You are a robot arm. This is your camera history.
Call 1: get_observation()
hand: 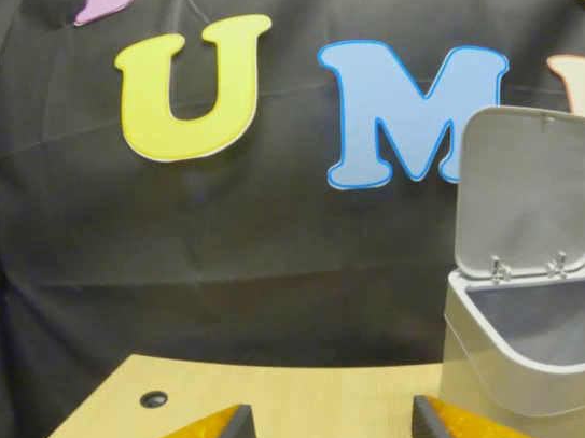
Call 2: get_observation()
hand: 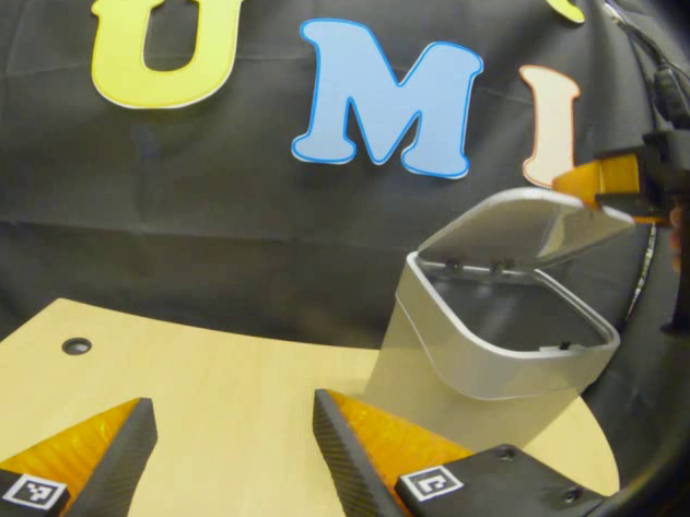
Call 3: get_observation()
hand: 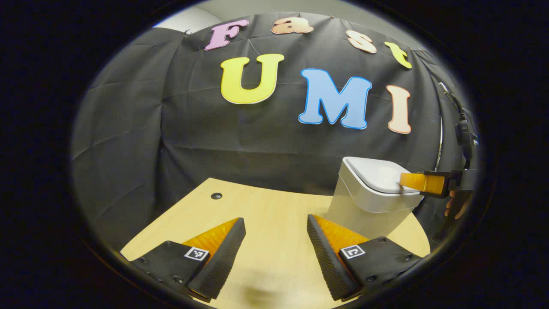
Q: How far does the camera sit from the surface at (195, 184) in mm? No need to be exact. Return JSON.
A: {"value_mm": 1178}
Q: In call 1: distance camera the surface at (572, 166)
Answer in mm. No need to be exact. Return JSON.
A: {"value_mm": 405}
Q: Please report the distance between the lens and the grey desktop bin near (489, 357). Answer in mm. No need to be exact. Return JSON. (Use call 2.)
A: {"value_mm": 350}
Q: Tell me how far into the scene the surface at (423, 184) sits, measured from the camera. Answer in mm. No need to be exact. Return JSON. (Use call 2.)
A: {"value_mm": 964}
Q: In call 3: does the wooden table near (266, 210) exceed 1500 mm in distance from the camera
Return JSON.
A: {"value": false}
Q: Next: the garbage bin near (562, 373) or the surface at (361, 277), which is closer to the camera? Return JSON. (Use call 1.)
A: {"value": "garbage bin near (562, 373)"}
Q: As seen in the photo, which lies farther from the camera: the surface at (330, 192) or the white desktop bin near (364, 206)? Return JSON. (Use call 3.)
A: {"value": "surface at (330, 192)"}
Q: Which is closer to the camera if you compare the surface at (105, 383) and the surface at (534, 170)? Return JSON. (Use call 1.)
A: {"value": "surface at (534, 170)"}
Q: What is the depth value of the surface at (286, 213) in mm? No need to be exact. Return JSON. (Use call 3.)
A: {"value_mm": 785}
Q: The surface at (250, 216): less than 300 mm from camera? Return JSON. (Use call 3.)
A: {"value": false}
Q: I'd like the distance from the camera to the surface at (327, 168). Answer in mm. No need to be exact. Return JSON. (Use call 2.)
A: {"value_mm": 909}
